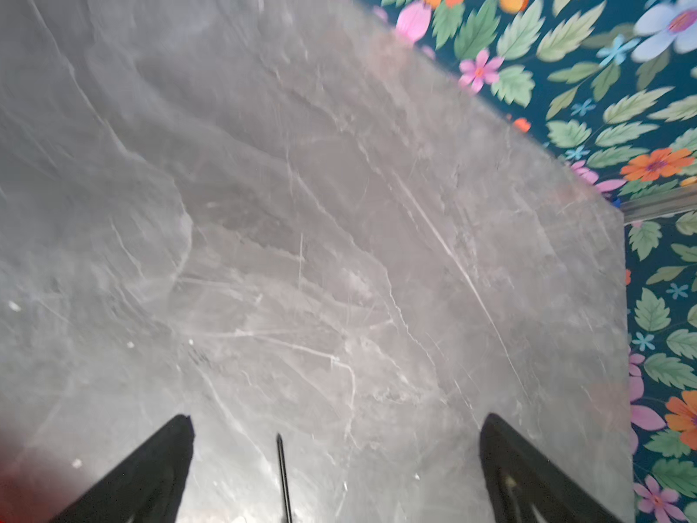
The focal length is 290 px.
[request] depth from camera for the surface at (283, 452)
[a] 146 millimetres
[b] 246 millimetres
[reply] [b] 246 millimetres
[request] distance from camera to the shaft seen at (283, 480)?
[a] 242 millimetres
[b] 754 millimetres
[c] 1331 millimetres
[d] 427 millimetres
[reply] [a] 242 millimetres
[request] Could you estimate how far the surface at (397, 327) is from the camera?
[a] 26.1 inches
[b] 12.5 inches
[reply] [b] 12.5 inches
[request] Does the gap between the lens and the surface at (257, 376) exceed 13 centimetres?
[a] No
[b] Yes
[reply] [b] Yes
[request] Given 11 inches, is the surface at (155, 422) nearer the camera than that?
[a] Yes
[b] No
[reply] [a] Yes
